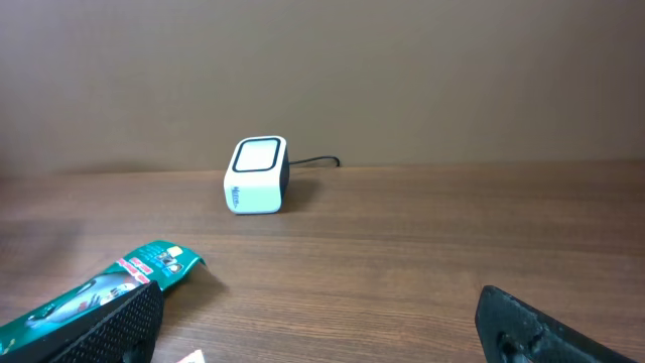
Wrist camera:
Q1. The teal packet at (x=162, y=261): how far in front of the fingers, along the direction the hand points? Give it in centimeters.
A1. 22.6 cm

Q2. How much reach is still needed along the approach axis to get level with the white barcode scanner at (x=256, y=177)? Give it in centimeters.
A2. 38.2 cm

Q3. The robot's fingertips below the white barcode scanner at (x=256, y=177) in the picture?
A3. Yes

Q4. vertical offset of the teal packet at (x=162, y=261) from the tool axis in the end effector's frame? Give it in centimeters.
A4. 16.8 cm down

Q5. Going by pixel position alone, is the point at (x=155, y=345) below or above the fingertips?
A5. Below

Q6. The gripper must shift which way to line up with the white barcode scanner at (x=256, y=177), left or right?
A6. Left

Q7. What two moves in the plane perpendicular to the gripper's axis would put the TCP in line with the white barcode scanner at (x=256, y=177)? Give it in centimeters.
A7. 9.9 cm to the left / 13.2 cm down

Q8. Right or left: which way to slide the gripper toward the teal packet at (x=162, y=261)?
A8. Left

